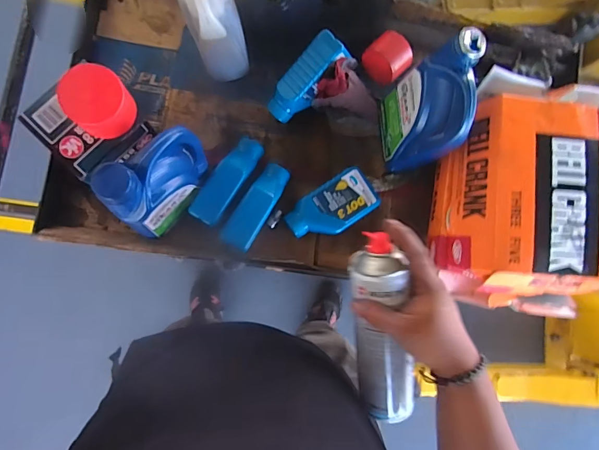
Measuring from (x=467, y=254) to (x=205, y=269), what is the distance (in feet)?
3.124

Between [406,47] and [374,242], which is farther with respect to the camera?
[406,47]

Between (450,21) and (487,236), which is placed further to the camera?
(450,21)

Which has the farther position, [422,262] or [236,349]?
[236,349]

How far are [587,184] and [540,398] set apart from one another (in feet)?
4.143

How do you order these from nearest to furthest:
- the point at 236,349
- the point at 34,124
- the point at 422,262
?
the point at 422,262
the point at 34,124
the point at 236,349

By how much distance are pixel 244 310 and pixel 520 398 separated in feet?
3.233

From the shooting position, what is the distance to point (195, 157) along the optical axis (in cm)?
49.7

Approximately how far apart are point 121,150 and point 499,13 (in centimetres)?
160.7

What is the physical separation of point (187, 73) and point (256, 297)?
2.600 feet

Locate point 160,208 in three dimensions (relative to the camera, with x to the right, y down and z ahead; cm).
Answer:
(-17.0, -2.1, 47.7)

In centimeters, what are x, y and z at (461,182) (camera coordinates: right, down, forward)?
(23.0, -6.0, 55.4)

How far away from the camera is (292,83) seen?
571 millimetres

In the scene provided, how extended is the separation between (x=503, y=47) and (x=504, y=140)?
0.277 metres

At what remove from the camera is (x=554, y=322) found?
148.5 cm

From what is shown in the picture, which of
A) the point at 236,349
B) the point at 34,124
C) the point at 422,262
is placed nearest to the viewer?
the point at 422,262

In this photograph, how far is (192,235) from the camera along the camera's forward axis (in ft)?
1.928

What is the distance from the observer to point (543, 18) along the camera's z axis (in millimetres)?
1481

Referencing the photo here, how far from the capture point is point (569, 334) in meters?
1.438

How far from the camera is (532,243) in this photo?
491mm

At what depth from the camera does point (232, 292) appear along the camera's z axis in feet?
4.105

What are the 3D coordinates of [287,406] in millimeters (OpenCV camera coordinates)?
(-17, 246, 530)

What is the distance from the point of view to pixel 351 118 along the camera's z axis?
2.104ft
